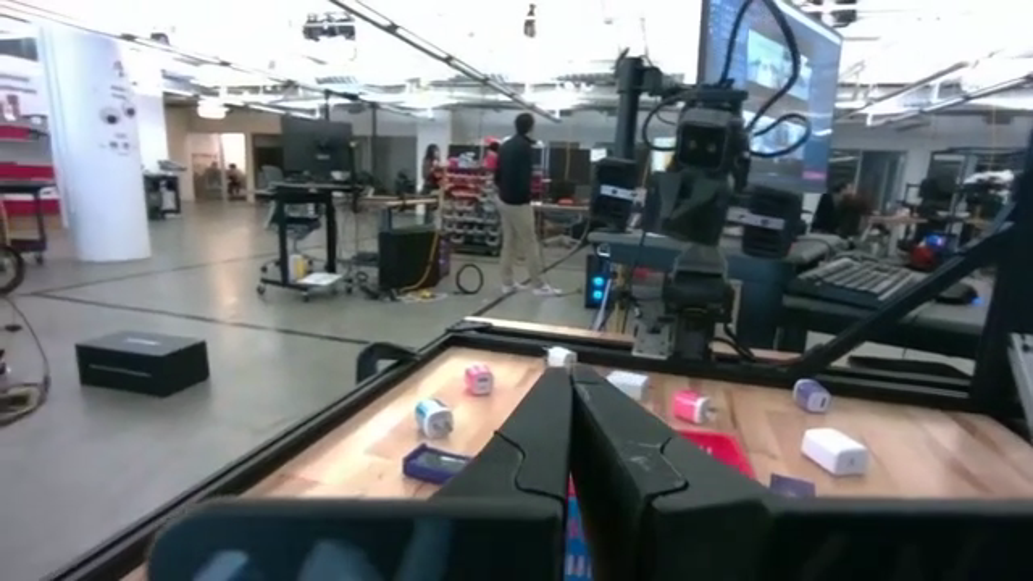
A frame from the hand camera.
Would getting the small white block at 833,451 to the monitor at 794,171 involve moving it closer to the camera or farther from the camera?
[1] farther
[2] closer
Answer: [1]
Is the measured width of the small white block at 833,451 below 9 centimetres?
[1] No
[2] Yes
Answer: [2]
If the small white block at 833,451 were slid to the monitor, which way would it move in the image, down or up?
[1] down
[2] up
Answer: [2]
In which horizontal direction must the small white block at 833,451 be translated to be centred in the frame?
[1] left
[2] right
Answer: [1]
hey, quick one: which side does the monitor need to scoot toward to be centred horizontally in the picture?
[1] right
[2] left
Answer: [2]
